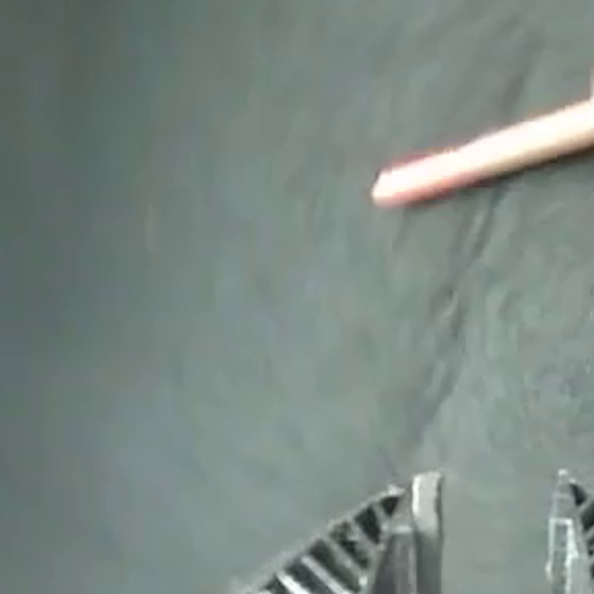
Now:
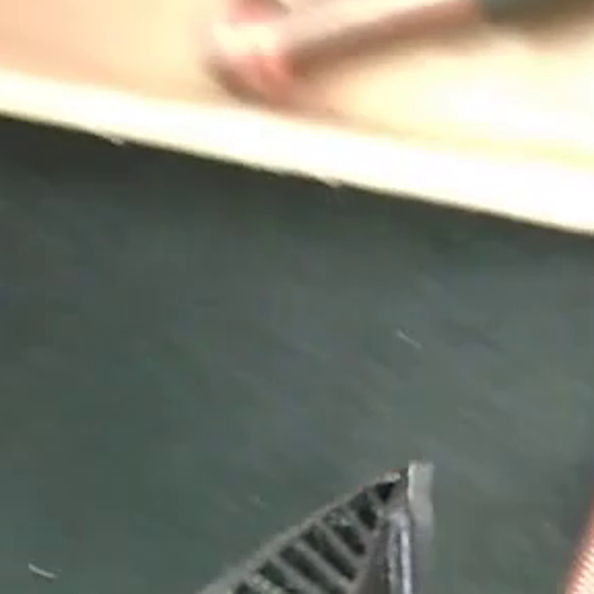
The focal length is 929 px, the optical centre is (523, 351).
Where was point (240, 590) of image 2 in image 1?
on the gripper
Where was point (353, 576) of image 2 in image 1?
on the gripper
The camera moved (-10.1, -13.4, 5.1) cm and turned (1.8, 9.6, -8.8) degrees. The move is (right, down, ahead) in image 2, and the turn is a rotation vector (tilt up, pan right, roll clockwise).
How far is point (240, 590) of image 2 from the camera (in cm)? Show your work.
Match in image 1: it moves with the camera, so can't triangulate
Depth: about 9.5 cm
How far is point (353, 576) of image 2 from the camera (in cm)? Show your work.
Match in image 1: it moves with the camera, so can't triangulate
Depth: about 10.2 cm
